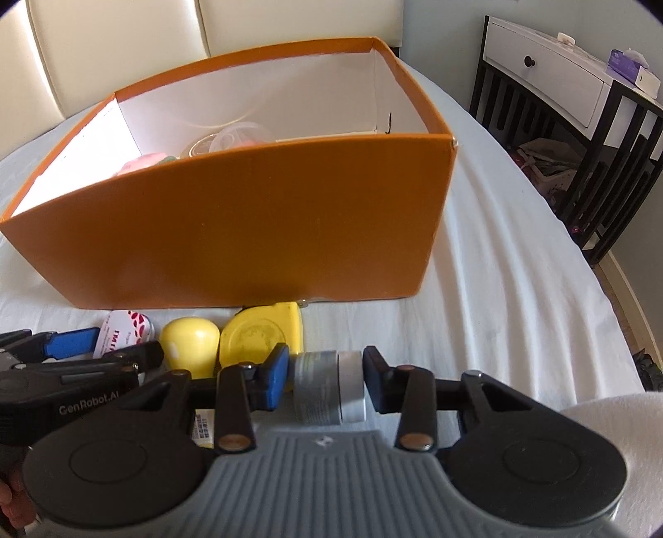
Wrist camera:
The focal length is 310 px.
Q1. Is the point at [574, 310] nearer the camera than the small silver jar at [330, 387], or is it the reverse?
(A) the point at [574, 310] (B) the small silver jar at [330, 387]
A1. (B)

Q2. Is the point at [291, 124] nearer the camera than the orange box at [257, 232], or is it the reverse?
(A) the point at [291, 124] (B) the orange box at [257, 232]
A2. (B)

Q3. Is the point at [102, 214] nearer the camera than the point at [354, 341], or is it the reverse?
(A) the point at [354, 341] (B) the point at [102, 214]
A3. (B)

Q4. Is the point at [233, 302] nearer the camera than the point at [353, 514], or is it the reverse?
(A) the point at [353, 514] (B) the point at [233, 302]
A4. (A)

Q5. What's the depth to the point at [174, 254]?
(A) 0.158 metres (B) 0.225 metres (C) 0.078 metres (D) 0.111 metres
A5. (A)

